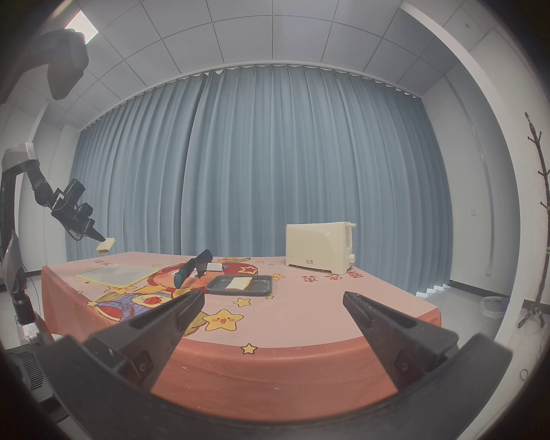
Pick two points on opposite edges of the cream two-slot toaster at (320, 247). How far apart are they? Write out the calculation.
Real span ≈ 14.8 cm
Opposite edges: (320, 269), (321, 223)
Span in the image = √((321 - 320)² + (269 - 223)²) = 46 px
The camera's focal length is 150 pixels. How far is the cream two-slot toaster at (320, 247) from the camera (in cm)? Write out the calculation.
Distance = focal length × real span / span in the image = 150 × 14.8 / 46 = 48.3 cm
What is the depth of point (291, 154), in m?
1.251
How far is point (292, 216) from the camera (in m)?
1.221
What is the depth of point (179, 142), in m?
1.241
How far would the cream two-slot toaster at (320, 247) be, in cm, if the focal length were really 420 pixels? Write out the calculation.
Distance = focal length × real span / span in the image = 420 × 14.8 / 46 = 135.1 cm
